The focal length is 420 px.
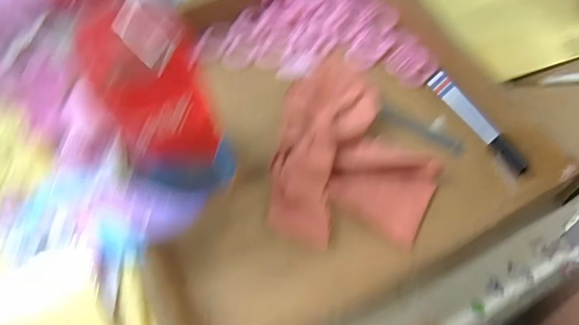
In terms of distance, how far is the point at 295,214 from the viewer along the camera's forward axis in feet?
1.212

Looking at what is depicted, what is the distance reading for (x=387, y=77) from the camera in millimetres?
451

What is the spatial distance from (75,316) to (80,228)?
68 millimetres

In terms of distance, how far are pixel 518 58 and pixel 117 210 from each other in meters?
0.432

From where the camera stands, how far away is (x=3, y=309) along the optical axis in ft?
1.066

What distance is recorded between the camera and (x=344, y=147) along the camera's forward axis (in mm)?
389

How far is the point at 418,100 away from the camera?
0.437 m

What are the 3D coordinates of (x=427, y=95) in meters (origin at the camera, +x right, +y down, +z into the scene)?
(0.148, -0.072, 0.436)

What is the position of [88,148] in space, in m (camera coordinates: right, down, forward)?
(-0.171, -0.012, 0.370)

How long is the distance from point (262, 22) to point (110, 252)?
0.303 meters

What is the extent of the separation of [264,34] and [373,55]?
5.13 inches

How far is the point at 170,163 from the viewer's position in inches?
14.16

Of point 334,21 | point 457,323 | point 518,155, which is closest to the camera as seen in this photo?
point 457,323

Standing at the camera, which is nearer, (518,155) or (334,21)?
(518,155)

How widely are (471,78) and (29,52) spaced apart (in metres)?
0.437

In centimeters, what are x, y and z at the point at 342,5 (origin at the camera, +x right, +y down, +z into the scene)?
(6.4, -18.8, 49.7)

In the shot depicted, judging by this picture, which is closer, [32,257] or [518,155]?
[32,257]

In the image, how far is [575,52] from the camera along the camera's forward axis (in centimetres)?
44.2

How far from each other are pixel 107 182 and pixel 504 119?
36.8 centimetres

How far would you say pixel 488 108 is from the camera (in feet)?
1.317

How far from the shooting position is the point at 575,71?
16.92 inches

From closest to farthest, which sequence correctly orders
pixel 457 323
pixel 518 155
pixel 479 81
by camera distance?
pixel 457 323 < pixel 518 155 < pixel 479 81

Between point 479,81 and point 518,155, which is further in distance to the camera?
point 479,81
